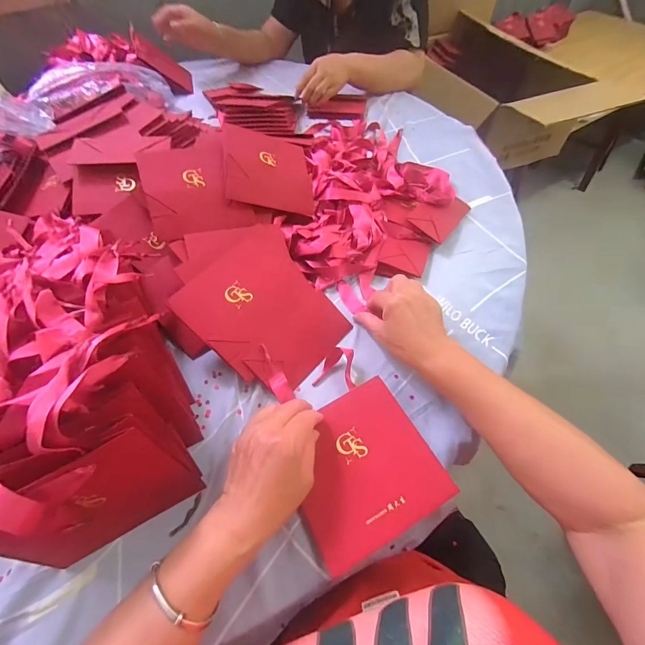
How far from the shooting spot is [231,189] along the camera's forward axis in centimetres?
45.7

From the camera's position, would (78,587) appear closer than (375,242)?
Yes

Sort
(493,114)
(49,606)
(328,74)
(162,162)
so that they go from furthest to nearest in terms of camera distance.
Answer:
(493,114), (328,74), (162,162), (49,606)

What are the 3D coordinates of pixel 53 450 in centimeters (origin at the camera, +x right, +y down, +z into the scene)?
(-17.9, 8.5, 21.2)

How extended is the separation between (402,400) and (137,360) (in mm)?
286

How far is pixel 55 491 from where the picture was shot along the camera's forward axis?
222 millimetres

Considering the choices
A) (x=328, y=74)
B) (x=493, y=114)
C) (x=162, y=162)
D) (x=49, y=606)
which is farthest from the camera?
(x=493, y=114)

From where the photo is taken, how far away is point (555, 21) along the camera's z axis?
6.286 feet

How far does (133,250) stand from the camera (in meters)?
0.41

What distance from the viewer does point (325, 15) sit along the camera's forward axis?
962 mm

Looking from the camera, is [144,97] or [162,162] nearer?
[162,162]

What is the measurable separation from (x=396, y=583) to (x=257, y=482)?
20.6 centimetres

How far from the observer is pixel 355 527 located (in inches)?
11.64

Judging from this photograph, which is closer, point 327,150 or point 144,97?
point 327,150

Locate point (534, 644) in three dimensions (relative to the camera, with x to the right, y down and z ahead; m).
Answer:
(0.134, 0.204, 0.202)

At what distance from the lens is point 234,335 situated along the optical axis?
378mm

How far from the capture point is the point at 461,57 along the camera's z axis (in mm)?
1473

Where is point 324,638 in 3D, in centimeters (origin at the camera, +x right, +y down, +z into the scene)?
(0.1, 23.8, 24.0)

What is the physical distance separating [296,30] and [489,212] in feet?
3.34

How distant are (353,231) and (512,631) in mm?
447

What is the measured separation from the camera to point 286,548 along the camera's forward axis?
0.30 metres

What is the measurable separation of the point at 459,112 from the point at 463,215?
0.79 meters

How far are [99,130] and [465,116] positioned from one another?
1098 millimetres
